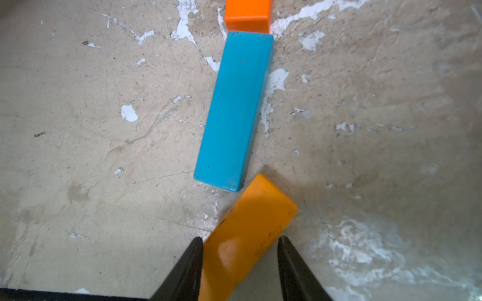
Q1. how much do we translate the arm in the plane at right angles to the fingers to target the blue block at [228, 138]
Use inches. Roughly is fine. Format: JSON Positive means left and down.
A1. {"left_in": 0, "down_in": -2}

Q2. The gripper must shift which way to line up with the yellow-orange bar at [260, 214], left or right? Format: JSON
A2. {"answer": "right"}

Q3. Do the fingers need to come up or go down in the wrist cam's view to aim at the yellow-orange bar at [260, 214]? Format: JSON
A3. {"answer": "up"}

Q4. Depth of the yellow-orange bar at [260, 214] from the viewer? Use inches. Roughly is fine. Format: JSON
A4. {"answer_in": 4}

